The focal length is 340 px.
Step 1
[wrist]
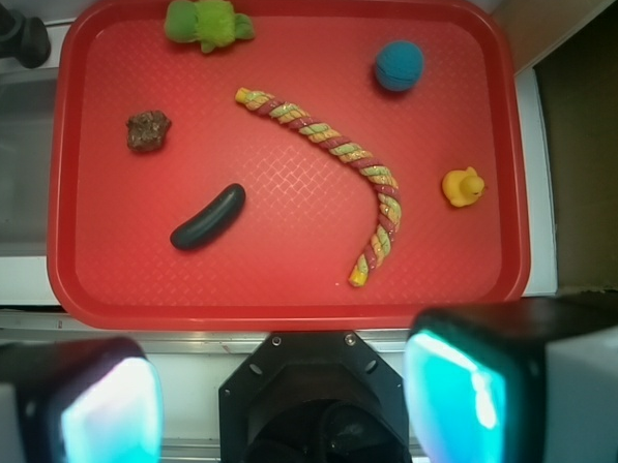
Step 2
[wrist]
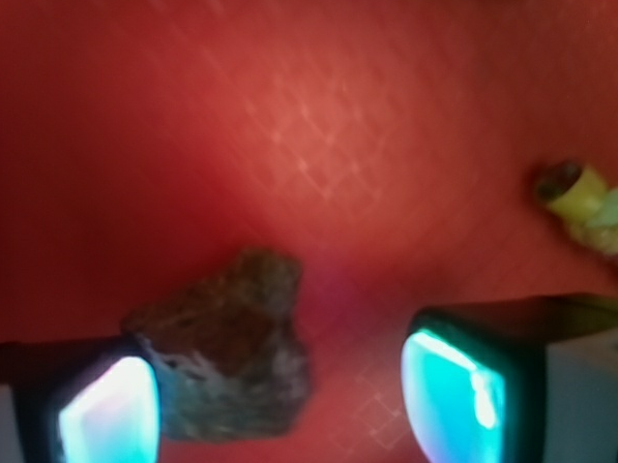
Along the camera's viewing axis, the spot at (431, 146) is 7.6 cm out.
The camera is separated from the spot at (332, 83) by 6.9 cm.
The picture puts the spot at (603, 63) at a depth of 8.3 cm.
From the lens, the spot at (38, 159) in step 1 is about 28.6 cm away.
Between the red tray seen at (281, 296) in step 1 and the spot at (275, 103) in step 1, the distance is 16.1 cm.
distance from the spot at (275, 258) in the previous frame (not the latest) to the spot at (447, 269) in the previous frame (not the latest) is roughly 14.8 cm
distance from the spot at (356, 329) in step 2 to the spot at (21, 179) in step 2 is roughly 7.8 cm
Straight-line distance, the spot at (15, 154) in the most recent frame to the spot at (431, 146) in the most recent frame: 8.4 cm.
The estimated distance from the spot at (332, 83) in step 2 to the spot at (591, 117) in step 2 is 7.0 cm.
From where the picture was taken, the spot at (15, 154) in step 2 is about 5.8 cm away.
